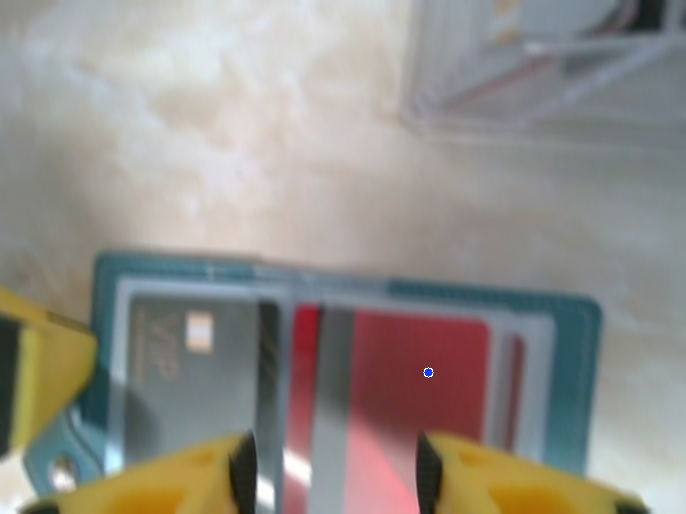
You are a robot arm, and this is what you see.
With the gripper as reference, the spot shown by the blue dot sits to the right.
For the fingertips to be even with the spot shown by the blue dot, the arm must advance 35 millimetres.
